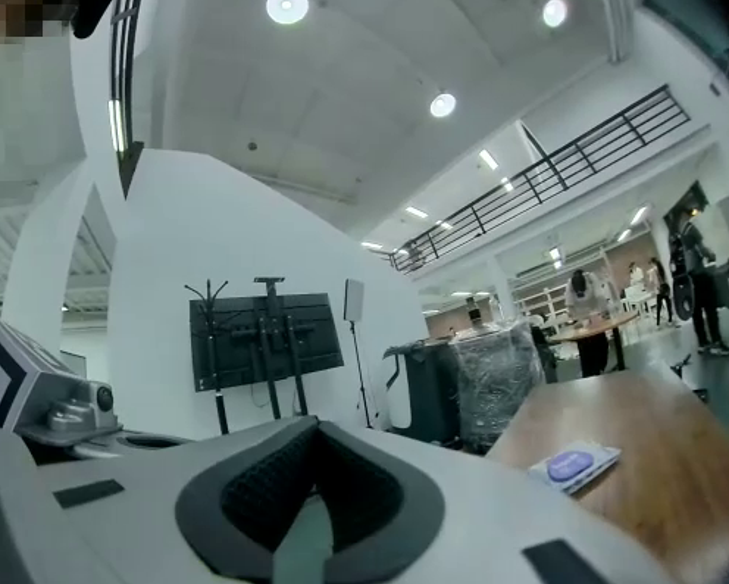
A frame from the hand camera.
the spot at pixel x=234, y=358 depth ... 129 centimetres
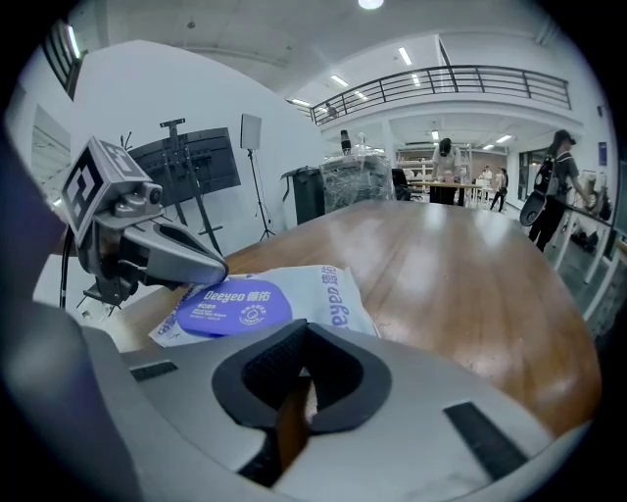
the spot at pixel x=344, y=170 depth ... 103 centimetres
